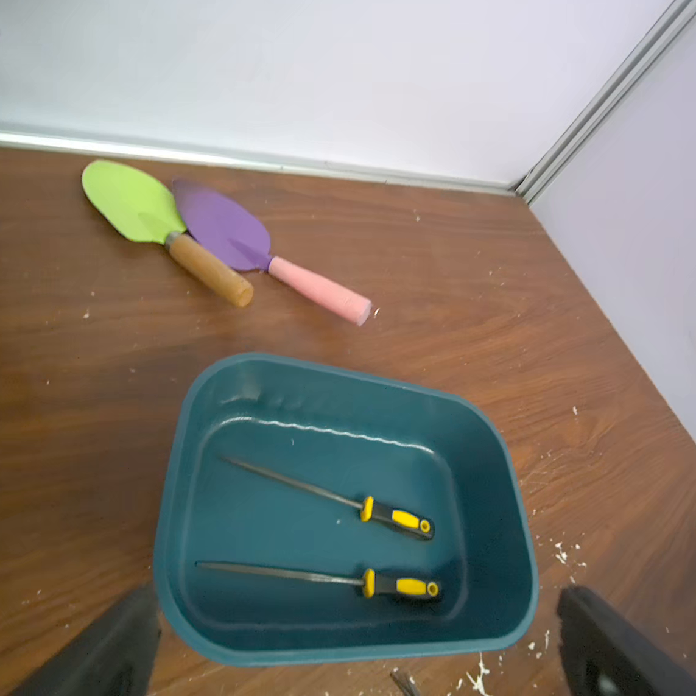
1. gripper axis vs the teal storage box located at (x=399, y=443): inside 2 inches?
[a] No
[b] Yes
[a] No
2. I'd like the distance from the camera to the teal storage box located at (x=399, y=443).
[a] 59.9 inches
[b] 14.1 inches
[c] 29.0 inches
[b] 14.1 inches
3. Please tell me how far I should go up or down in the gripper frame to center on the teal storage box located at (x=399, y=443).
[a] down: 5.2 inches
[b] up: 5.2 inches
[a] down: 5.2 inches
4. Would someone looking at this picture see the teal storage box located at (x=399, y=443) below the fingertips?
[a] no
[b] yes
[a] no
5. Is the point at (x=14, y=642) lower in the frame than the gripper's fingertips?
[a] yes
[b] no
[a] yes
